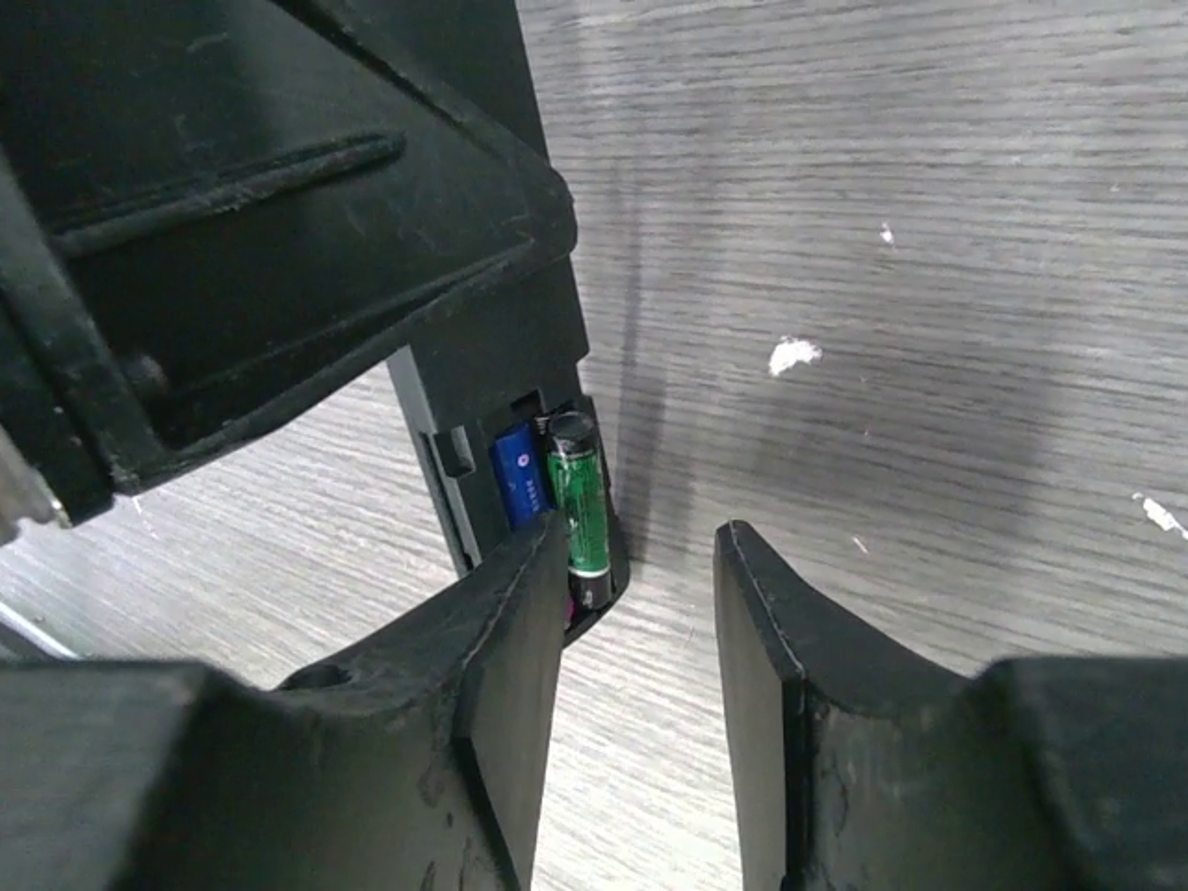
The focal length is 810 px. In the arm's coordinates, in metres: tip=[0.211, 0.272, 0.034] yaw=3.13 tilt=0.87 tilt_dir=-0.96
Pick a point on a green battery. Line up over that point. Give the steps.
Green battery: pixel (576, 464)
Spot straight below the gripper: (701, 511)
Gap right in the image ≈ -0.013 m
Gap up in the image ≈ 0.013 m
Image right, in the arm's axes = (cos(yaw), sin(yaw)) = (cos(3.13), sin(3.13)) = (-1.000, 0.012)
Image up, in the arm's axes = (-sin(yaw), cos(yaw)) = (-0.012, -1.000)
Move = gap right × image right + gap up × image up = -0.013 × (-1.000, 0.012) + 0.013 × (-0.012, -1.000) = (0.013, -0.013) m
Goal = tip + move = (0.211, 0.272) + (0.013, -0.013) = (0.224, 0.259) m
Distance to move = √(0.013² + (-0.013)²) = 0.018 m
Already lined up (within 0.02 m)? 0.018 < 0.02, so yes
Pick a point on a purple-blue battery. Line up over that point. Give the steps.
Purple-blue battery: pixel (515, 453)
Spot straight below the gripper: (701, 511)
Gap right in the image ≈ -0.018 m
Gap up in the image ≈ 0.017 m
Image right, in the arm's axes = (cos(yaw), sin(yaw)) = (cos(3.13), sin(3.13)) = (-1.000, 0.012)
Image up, in the arm's axes = (-sin(yaw), cos(yaw)) = (-0.012, -1.000)
Move = gap right × image right + gap up × image up = -0.018 × (-1.000, 0.012) + 0.017 × (-0.012, -1.000) = (0.018, -0.017) m
Goal = tip + move = (0.211, 0.272) + (0.018, -0.017) = (0.229, 0.255) m
Distance to move = √(0.018² + (-0.017)²) = 0.025 m
Already lined up (within 0.02 m)? 0.025 ≥ 0.02, so no
